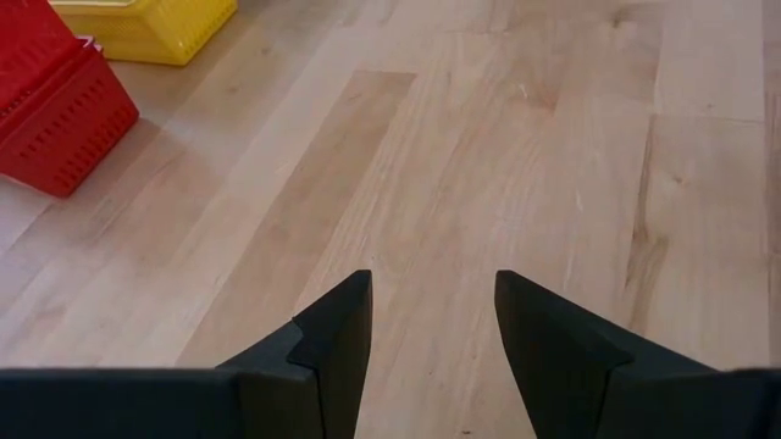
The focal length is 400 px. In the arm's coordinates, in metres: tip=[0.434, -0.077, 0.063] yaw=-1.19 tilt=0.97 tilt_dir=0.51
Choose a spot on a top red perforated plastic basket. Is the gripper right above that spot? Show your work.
Top red perforated plastic basket: pixel (39, 43)
Going straight down, the gripper lands at: (449, 360)
Gap right in the image: about -0.230 m
Gap up in the image: about 0.181 m
Image right, in the arm's axes = (cos(yaw), sin(yaw)) = (cos(-1.19), sin(-1.19)) = (0.372, -0.928)
Image up, in the arm's axes = (-sin(yaw), cos(yaw)) = (0.928, 0.372)
Move = gap right * image right + gap up * image up = -0.230 * (0.372, -0.928) + 0.181 * (0.928, 0.372) = (0.082, 0.281) m
Target = tip + move = (0.434, -0.077) + (0.082, 0.281) = (0.516, 0.204) m
Distance to move = sqrt(0.082^2 + 0.281^2) = 0.293 m
Lined up (within 0.02 m)? 0.293 >= 0.02, so no
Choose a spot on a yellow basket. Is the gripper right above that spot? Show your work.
Yellow basket: pixel (148, 31)
Going straight down, the gripper lands at: (449, 360)
Gap right in the image: about -0.217 m
Gap up in the image: about 0.258 m
Image right, in the arm's axes = (cos(yaw), sin(yaw)) = (cos(-1.19), sin(-1.19)) = (0.372, -0.928)
Image up, in the arm's axes = (-sin(yaw), cos(yaw)) = (0.928, 0.372)
Move = gap right * image right + gap up * image up = -0.217 * (0.372, -0.928) + 0.258 * (0.928, 0.372) = (0.159, 0.297) m
Target = tip + move = (0.434, -0.077) + (0.159, 0.297) = (0.593, 0.220) m
Distance to move = sqrt(0.159^2 + 0.297^2) = 0.337 m
Lined up (within 0.02 m)? 0.337 >= 0.02, so no
